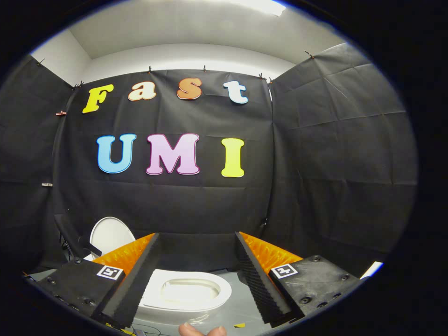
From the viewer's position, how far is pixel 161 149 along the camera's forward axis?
3.185 ft

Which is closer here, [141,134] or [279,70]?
[141,134]

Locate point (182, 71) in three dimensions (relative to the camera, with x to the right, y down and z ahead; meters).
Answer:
(-0.324, -1.009, 1.048)

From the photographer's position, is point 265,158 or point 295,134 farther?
point 265,158

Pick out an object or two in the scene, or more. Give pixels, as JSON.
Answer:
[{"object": "toilet bowl", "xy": [188, 291]}]

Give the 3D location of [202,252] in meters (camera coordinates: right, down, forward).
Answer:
(-0.146, 0.769, 1.001)

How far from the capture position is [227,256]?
3.435 ft

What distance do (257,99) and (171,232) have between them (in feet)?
4.700

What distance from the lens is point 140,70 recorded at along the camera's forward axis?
37.83 inches

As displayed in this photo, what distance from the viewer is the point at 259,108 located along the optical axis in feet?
3.838

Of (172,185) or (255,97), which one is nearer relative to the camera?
(172,185)

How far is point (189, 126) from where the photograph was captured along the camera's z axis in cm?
102.7

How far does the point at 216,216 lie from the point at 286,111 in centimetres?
108.4

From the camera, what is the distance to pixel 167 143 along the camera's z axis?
98.4 centimetres

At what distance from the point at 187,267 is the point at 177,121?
135.1 cm

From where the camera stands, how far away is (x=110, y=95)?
0.875 meters

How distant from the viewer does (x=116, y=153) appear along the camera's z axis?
34.71 inches

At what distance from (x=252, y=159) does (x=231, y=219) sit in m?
0.525
